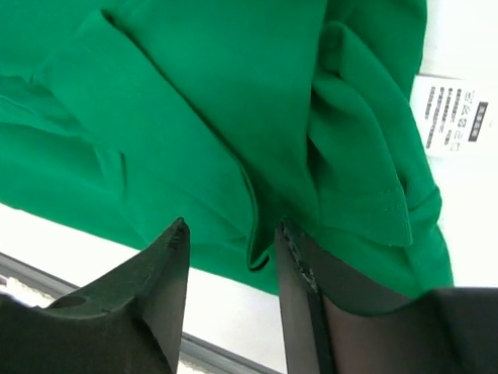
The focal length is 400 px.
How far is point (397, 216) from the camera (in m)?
0.160
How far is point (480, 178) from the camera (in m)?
0.163
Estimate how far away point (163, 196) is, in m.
0.228
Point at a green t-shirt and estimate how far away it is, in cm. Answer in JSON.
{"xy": [119, 76], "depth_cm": 20.0}
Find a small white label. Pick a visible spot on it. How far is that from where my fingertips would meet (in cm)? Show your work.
Where the fingertips would meet: pixel (229, 227), depth ≈ 14.9 cm
Small white label: pixel (451, 108), depth ≈ 15.9 cm
Forward = object depth - fingertip depth = 15.9 - 14.9 = 1.0 cm
Right of the fingertips ≈ 8.9 cm
Down from the fingertips ≈ -4.6 cm
Straight-line distance = √(forward² + right² + down²) = √(1.0² + 8.9² + (-4.6)²) = 10.1 cm
